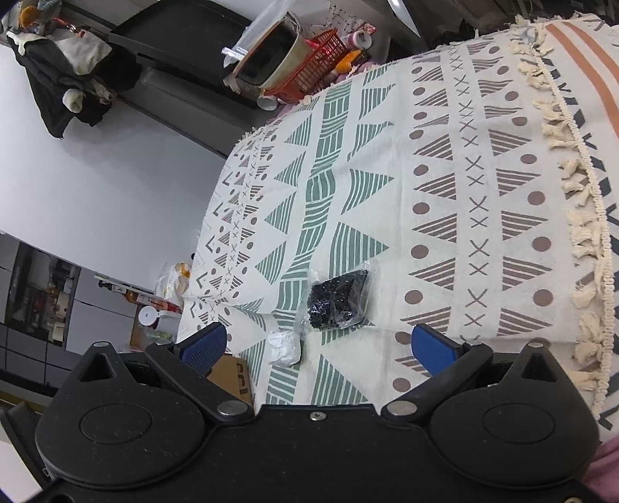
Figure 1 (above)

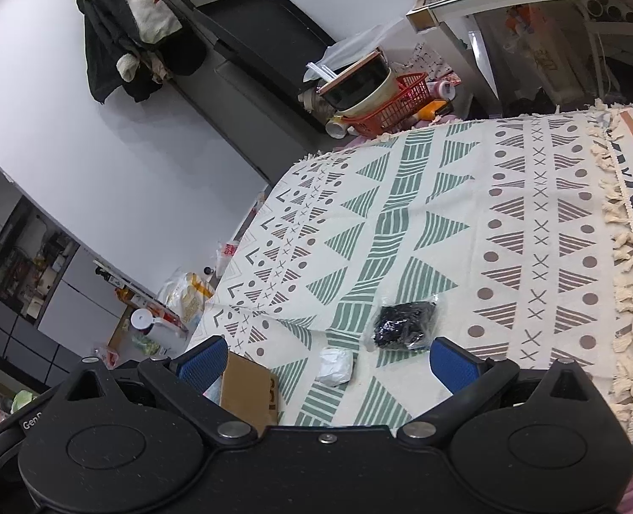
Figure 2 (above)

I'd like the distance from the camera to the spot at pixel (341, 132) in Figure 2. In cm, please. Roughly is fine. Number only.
83
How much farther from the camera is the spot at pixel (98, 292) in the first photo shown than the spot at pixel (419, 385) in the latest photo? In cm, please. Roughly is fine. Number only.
172
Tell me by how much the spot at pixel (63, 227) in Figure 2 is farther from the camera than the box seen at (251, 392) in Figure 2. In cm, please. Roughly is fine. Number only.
72
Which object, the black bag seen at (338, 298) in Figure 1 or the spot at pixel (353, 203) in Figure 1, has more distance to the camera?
spot at pixel (353, 203) in Figure 1
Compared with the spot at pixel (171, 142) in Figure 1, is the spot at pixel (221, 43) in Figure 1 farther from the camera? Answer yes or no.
No.
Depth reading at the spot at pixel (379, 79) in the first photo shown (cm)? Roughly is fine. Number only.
40
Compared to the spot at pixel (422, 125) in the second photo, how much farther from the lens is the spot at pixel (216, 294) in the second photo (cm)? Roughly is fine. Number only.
9
